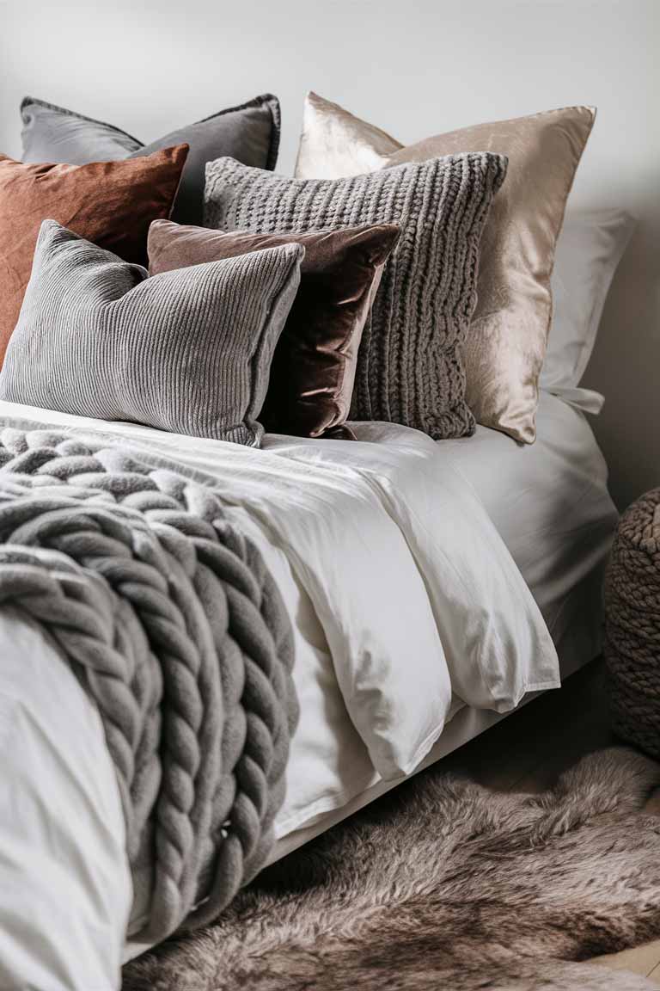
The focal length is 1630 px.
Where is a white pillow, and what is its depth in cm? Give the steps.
Position in the image: (582, 298)
Opposite edges: (564, 397), (598, 211)
Apparent size = sqrt((598 - 564)^2 + (397 - 211)^2) = 189 px
Real size ≈ 35.5 cm
Depth = focal length * real size / apparent size = 1630 * 35.5 / 189 = 306.2 cm
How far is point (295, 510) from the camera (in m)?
2.265
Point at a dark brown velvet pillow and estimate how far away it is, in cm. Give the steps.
Position in the image: (308, 317)
Opposite edges: (243, 232), (352, 438)
Apparent size = sqrt((352 - 243)^2 + (438 - 232)^2) = 233 px
Real size ≈ 37.5 cm
Depth = focal length * real size / apparent size = 1630 * 37.5 / 233 = 262.3 cm
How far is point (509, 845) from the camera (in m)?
2.466
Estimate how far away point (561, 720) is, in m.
2.887
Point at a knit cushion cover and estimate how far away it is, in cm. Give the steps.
Position in the image: (410, 272)
Opposite edges: (229, 158), (472, 429)
Apparent size = sqrt((472 - 229)^2 + (429 - 158)^2) = 364 px
Real size ≈ 60.9 cm
Depth = focal length * real size / apparent size = 1630 * 60.9 / 364 = 272.7 cm
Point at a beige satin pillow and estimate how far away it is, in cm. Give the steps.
Position in the image: (501, 245)
Opposite edges: (314, 93), (534, 438)
Apparent size = sqrt((534 - 314)^2 + (438 - 93)^2) = 409 px
Real size ≈ 71.9 cm
Depth = focal length * real size / apparent size = 1630 * 71.9 / 409 = 286.5 cm
